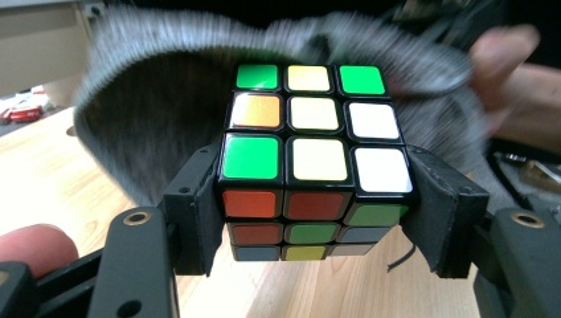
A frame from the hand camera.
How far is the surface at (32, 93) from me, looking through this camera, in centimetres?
The surface at (32, 93) sits about 200.8 cm away.

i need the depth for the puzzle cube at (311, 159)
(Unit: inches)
I'd say 3.4 in.

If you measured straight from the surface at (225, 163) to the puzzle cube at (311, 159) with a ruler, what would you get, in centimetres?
Somewhere around 2.5 cm.

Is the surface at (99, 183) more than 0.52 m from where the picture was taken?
no

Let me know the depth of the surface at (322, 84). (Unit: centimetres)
I'd say 11.0 cm.

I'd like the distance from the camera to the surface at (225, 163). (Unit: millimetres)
I'd estimate 84 mm.

